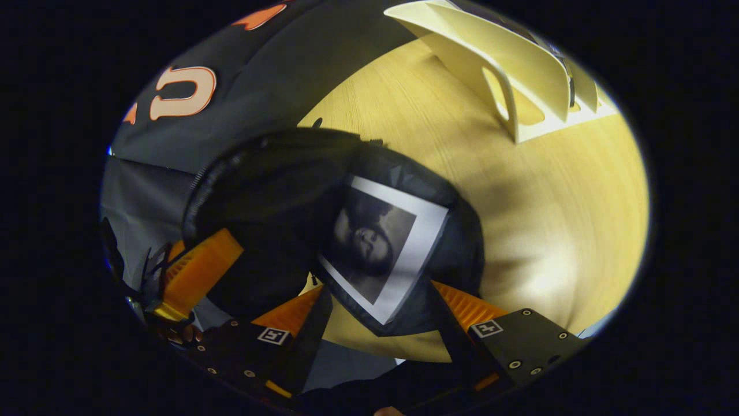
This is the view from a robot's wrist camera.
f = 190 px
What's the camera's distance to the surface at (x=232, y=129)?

474 mm

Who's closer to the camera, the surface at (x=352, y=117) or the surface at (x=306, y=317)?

the surface at (x=306, y=317)

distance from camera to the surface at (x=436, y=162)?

239 mm

